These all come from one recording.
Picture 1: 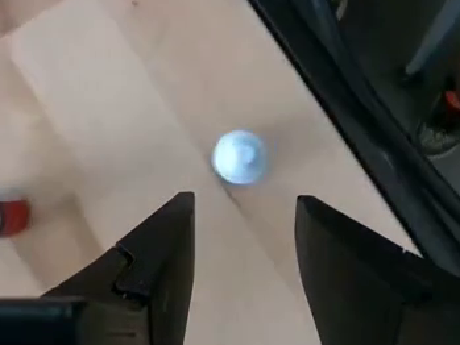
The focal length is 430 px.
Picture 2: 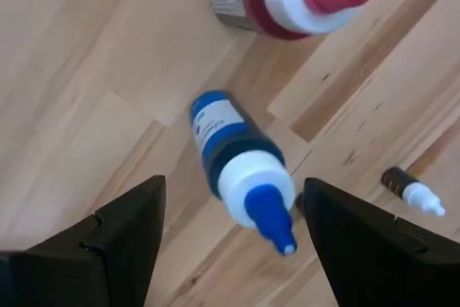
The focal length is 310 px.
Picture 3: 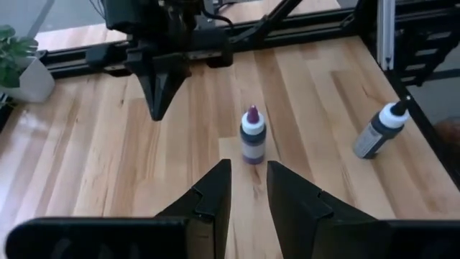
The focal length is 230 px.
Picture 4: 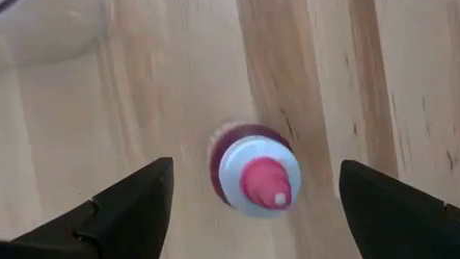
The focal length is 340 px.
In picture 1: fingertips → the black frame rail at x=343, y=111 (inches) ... 3.2
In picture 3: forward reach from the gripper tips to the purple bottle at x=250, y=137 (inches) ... 6.8
